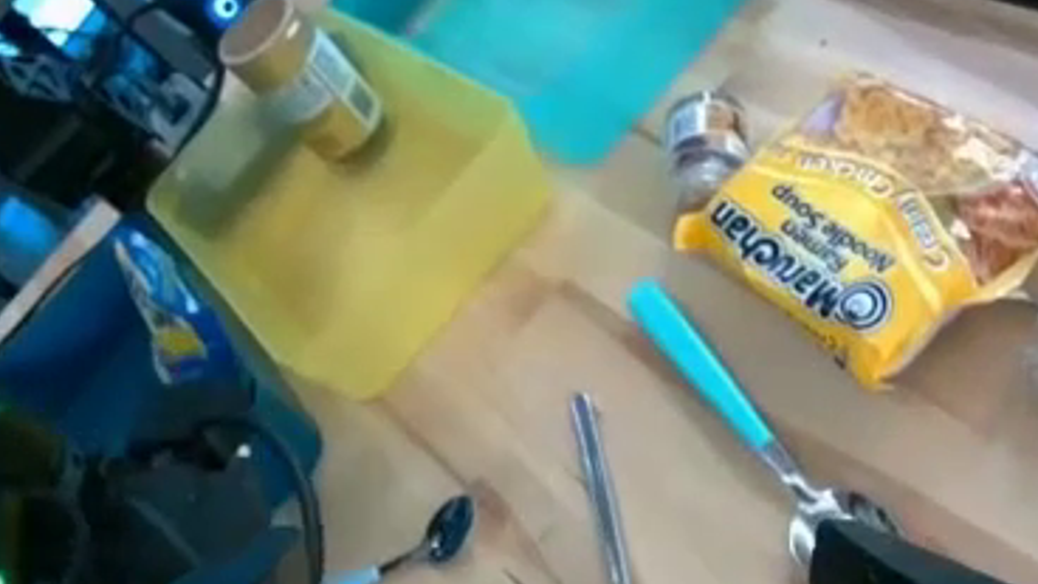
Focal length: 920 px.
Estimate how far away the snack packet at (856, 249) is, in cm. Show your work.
Physical span ≈ 10.9 cm
Opposite edges: (802, 325), (956, 113)
Span in pixels = √((956 − 802)² + (325 − 113)²) = 262 px
Depth = focal length × physical span / span in pixels = 920 × 10.9 / 262 = 38.3 cm
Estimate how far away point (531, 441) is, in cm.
46.3
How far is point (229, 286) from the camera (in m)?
0.659
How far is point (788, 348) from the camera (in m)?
0.413
